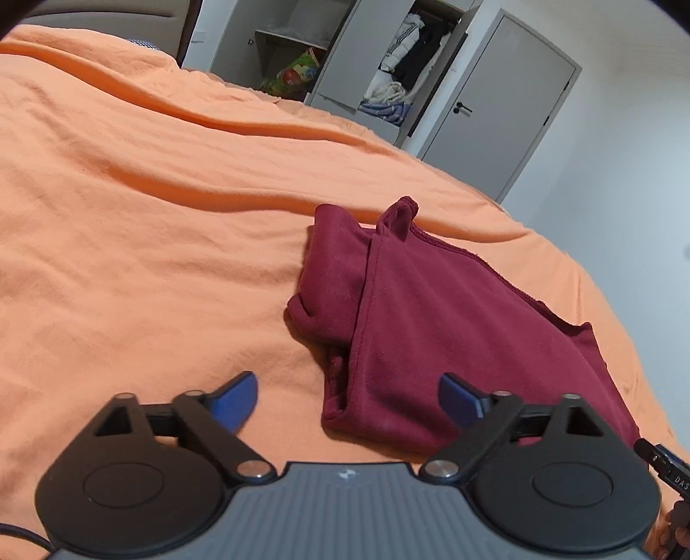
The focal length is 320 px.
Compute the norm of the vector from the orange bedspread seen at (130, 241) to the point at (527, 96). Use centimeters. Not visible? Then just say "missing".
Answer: 304.9 cm
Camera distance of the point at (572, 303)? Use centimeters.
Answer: 55.9 cm
